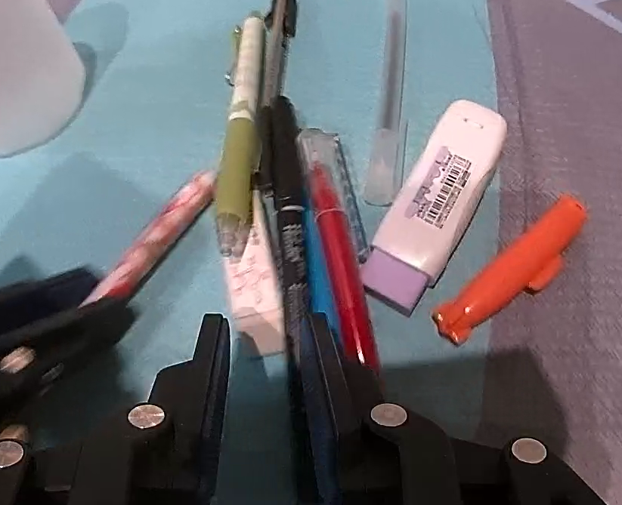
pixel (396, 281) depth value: 0.142 m.
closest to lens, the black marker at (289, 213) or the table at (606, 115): The black marker.
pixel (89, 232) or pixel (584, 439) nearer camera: Pixel (584, 439).
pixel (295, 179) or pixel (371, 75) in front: Pixel (295, 179).
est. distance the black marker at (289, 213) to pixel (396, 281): 0.040 m.
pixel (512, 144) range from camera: 0.167 m.
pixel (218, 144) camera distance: 0.182 m.
